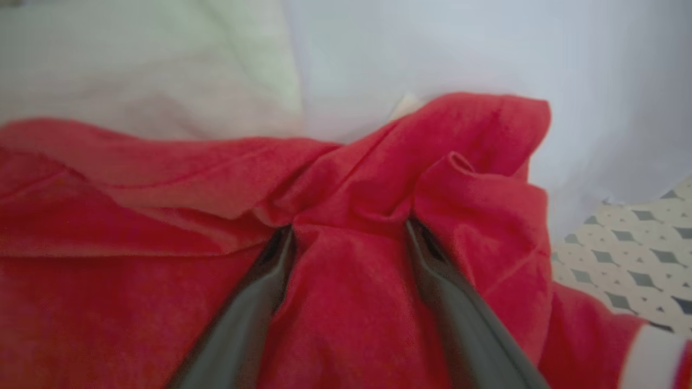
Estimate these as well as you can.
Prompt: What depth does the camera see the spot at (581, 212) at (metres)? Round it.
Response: 0.24 meters

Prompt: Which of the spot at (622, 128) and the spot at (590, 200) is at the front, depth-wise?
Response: the spot at (622, 128)

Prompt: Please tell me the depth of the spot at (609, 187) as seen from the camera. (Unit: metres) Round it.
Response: 0.23 meters

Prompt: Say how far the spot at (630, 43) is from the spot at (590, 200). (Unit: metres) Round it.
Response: 0.13 meters

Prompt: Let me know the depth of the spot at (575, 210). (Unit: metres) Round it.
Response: 0.23 meters

